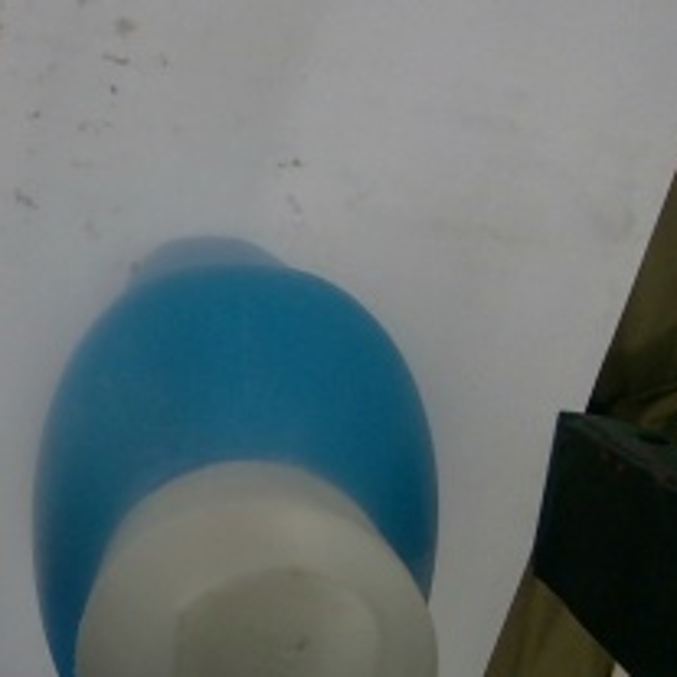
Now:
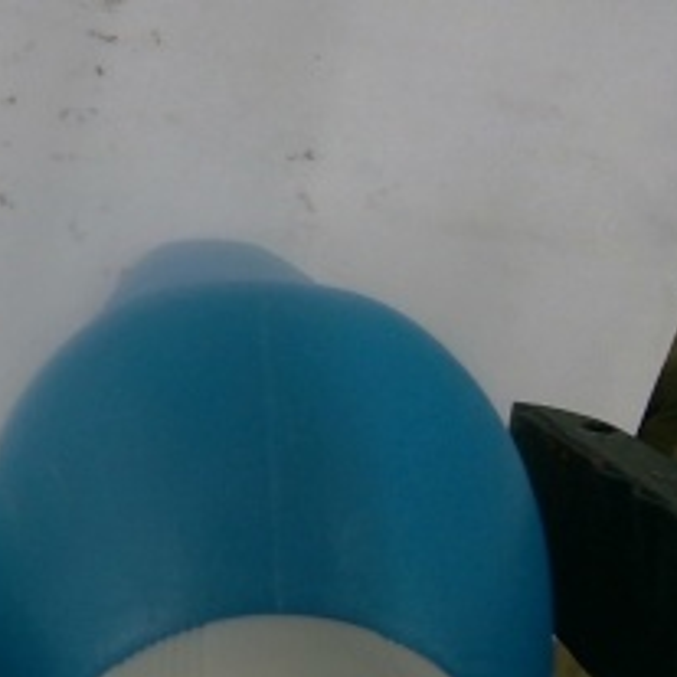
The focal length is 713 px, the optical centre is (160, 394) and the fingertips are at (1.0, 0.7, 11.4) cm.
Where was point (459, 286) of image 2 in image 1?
[427, 279]
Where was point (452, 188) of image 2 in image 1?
[422, 192]
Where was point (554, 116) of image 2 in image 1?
[510, 128]
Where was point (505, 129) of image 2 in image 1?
[467, 140]
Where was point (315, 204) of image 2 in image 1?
[302, 206]
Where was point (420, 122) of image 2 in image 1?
[393, 134]
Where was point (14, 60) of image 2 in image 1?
[38, 79]
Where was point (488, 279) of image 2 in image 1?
[453, 274]
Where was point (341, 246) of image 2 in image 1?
[325, 244]
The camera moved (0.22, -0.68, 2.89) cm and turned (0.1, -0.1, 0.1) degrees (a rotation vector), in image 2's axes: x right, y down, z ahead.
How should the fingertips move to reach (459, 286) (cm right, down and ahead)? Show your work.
Same point in image 1: (427, 279)
Lens distortion: small
Corrected for the turn = (427, 279) rotated by (-0.1, 0.1, -0.1) degrees = (428, 280)
Parallax in x = 428 - 459 = -31 px
Pixels from centre = 428 - 160 = 268 px
Depth = (focal length × move right - pixels from centre × move ahead) / parallax = (713 × 0.22 - 268 × 2.89) / (-31) = (156.86 - 774.52) / (-31) = -617.66 / (-31) = 19.9 cm
Right of the camera = (x - centre x) × depth / focal length = (459 - 160) × 19.9 / 713 = 8.3 cm
Down from the camera = (y - centre y) × depth / focal length = (286 - 394) × 19.9 / 713 = -3.0 cm
From the fingertips = (right, down, depth) - fingertips = (8.3, -3.0, 19.9) - (1.0, 0.7, 11.4) = (7.3, -3.7, 8.5) cm
Is that point where the fingertips would close? no
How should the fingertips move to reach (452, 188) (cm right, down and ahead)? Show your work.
Same point in image 1: (422, 192)
Lens distortion: small
Corrected for the turn = (422, 192) rotated by (-0.1, 0.1, -0.1) degrees = (423, 193)
Parallax in x = 423 - 452 = -29 px
Pixels from centre = 423 - 160 = 263 px
Depth = (focal length × move right - pixels from centre × move ahead) / parallax = (713 × 0.22 - 263 × 2.89) / (-29) = (156.86 - 760.07) / (-29) = -603.21 / (-29) = 20.8 cm
Right of the camera = (x - centre x) × depth / focal length = (452 - 160) × 20.8 / 713 = 8.5 cm
Down from the camera = (y - centre y) × depth / focal length = (188 - 394) × 20.8 / 713 = -6.0 cm
From the fingertips = (right, down, depth) - fingertips = (8.5, -6.0, 20.8) - (1.0, 0.7, 11.4) = (7.5, -6.7, 9.4) cm
Is that point where the fingertips would close? no
